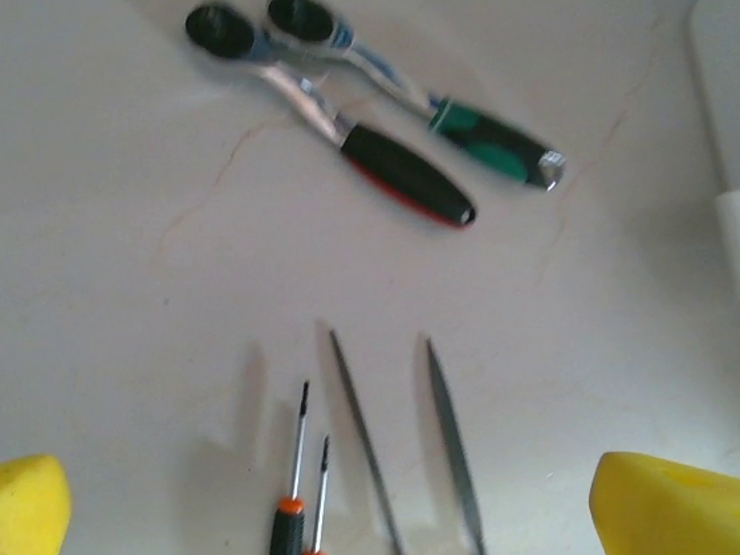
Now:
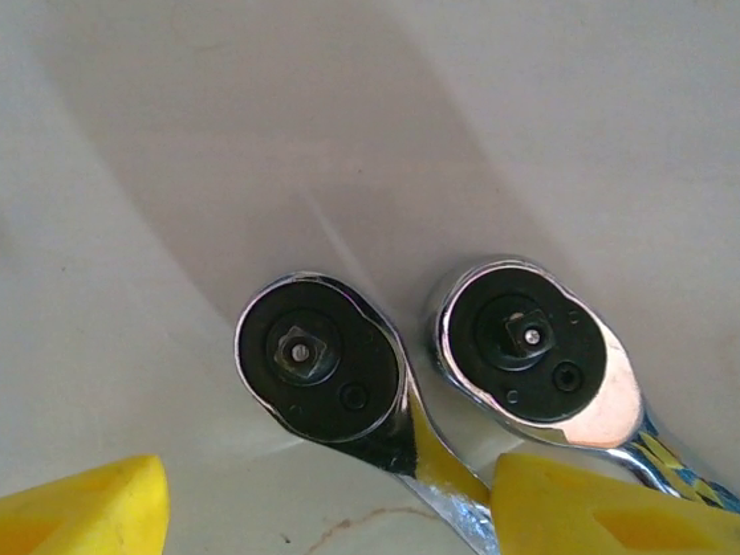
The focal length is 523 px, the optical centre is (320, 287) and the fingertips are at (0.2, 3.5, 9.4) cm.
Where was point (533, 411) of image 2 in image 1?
[309, 37]
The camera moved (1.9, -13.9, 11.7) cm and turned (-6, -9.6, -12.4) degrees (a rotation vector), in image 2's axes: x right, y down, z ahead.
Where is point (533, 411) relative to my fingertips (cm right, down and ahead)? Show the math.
In image 1: (309, 37)
Lens distortion: small
Without the rotation = (309, 37) rotated by (6, 9.6, 12.4) degrees = (463, -26)
Shift in y = -26 - 411 = -437 px
Pixels from centre = -26 - 287 = -313 px
Depth = (focal length * move down - pixels from centre * move ahead) / shift = (523 * (-13.9) - (-313) * 11.7) / (-437) = (-7269.7 - (-3662.1)) / (-437) = -3607.6 / (-437) = 8.3 cm
Right of the camera = (x - centre x) * depth / focal length = (533 - 320) * 8.3 / 523 = 3.4 cm
Down from the camera = (y - centre y) * depth / focal length = (411 - 287) * 8.3 / 523 = 2.0 cm
Offset = (right, down, depth) - fingertips = (3.4, 2.0, 8.3) - (0.2, 3.5, 9.4) = (3.2, -1.5, -1.1) cm
Between the fingers? maybe
